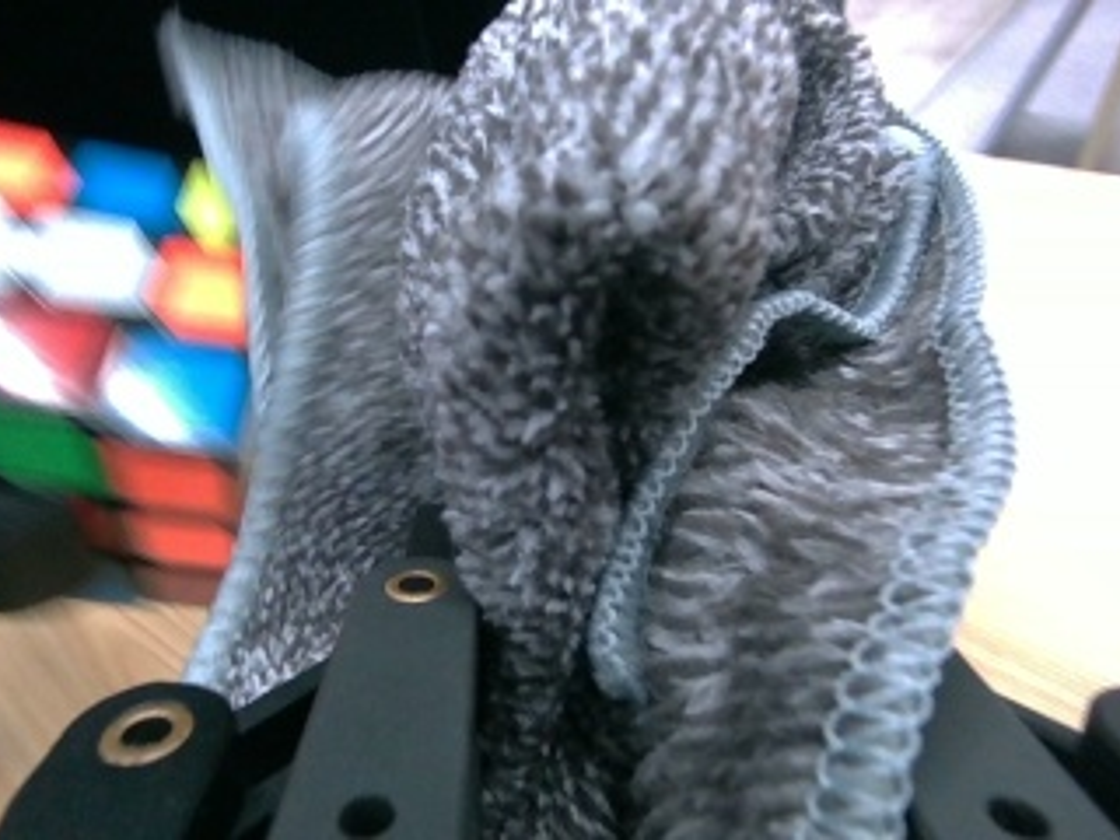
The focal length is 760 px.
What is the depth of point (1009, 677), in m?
0.21
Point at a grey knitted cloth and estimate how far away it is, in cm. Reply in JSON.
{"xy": [614, 274], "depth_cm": 6.5}
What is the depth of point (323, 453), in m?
0.10
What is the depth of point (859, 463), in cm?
7.7
